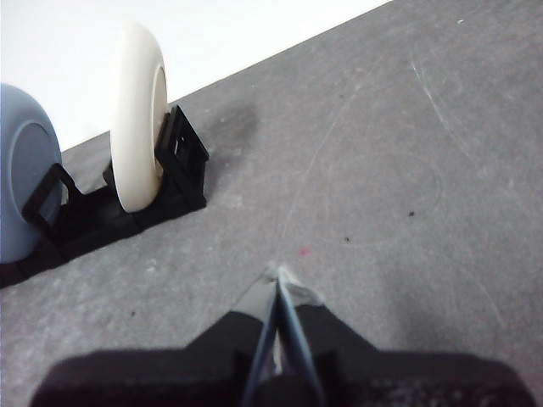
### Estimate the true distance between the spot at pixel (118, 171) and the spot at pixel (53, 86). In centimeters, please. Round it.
About 51cm

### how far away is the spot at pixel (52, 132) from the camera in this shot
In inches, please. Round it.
About 19in

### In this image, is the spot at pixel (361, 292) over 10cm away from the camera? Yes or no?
Yes

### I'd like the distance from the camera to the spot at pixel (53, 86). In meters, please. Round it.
About 0.72m

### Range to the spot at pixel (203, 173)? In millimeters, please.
About 475mm

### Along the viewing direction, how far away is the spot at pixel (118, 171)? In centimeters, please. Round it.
About 34cm

